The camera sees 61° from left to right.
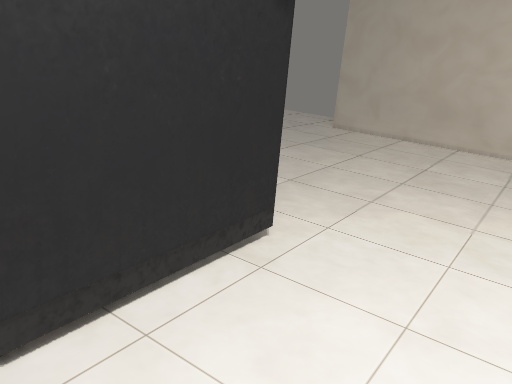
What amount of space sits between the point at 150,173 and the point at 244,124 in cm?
48.3

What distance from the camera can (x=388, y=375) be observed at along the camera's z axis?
1228mm

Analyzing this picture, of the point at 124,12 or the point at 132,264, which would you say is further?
the point at 132,264

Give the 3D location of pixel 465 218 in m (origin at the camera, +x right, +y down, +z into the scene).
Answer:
(1.240, 0.157, 2.564)

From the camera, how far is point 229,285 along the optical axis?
162.2cm

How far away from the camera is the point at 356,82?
5.141m

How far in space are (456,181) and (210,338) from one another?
2.724 metres

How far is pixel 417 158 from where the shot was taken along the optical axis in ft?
13.394

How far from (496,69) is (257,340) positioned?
4132 millimetres

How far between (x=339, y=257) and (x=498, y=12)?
141.75 inches

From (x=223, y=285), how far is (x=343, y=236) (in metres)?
0.784

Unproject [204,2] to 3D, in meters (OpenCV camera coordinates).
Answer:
(-0.162, -0.595, 1.362)

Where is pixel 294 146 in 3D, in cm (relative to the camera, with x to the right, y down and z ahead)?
(36.8, -43.5, 414.6)

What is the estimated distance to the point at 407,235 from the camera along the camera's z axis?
2237mm

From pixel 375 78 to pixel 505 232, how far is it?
3.021 metres

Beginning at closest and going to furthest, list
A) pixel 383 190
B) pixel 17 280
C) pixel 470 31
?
pixel 17 280
pixel 383 190
pixel 470 31

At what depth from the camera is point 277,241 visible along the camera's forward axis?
2.034 metres

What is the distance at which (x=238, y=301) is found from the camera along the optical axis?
1.524m

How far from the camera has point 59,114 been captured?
3.500 feet

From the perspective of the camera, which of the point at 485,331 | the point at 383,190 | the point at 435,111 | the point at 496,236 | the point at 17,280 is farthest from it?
the point at 435,111

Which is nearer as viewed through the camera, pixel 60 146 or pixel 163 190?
pixel 60 146

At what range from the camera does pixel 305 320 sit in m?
1.449

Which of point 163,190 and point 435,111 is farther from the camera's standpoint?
point 435,111
